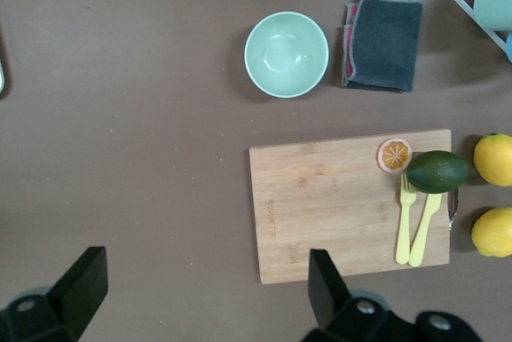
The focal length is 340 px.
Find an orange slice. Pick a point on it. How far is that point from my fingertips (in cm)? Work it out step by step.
Where the fingertips would meet: pixel (211, 257), depth ~ 16.4 cm
Orange slice: pixel (394, 152), depth ~ 54.8 cm
Ahead = object depth - fingertip depth = 54.8 - 16.4 = 38.4 cm
Right of the fingertips ~ 26.8 cm
Down from the fingertips ~ -2.7 cm
Distance = sqrt(ahead**2 + right**2 + down**2) = sqrt(38.4**2 + 26.8**2 + (-2.7)**2) = 46.9 cm
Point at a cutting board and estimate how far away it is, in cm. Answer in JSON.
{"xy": [323, 194], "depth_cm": 56.0}
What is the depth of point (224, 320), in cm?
60.8
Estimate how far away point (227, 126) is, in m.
0.552
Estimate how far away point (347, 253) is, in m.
0.579
